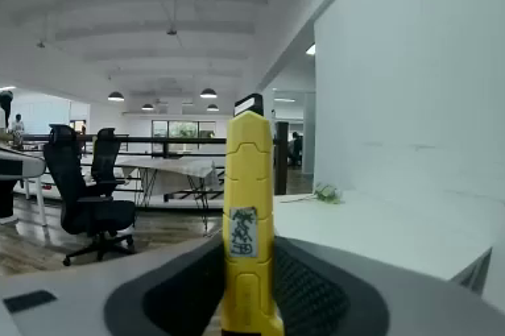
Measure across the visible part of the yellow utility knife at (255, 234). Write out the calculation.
True size ~ 2.7 cm
Endpoints: (224, 236), (274, 233)
Apparent size = sqrt((274 - 224)**2 + (236 - 233)**2) = 50 px
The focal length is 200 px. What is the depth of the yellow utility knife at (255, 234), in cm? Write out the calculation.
Distance from the camera = focal length * true size / apparent size = 200 * 2.7 / 50 = 10.8 cm
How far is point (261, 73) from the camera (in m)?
3.893
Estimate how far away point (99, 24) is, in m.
4.007
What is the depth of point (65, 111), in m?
5.520
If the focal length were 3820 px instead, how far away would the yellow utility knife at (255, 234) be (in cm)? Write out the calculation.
Distance from the camera = focal length * true size / apparent size = 3820 * 2.7 / 50 = 206.3 cm
